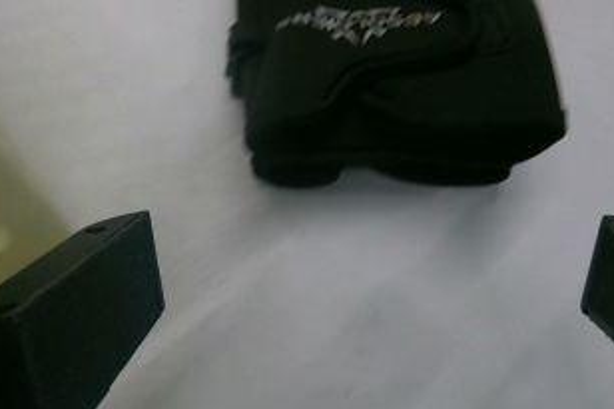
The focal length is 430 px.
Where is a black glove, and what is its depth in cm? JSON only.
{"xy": [401, 90], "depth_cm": 12.3}
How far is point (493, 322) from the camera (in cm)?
12.8
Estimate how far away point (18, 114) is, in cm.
14.6
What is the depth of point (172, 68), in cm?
16.2
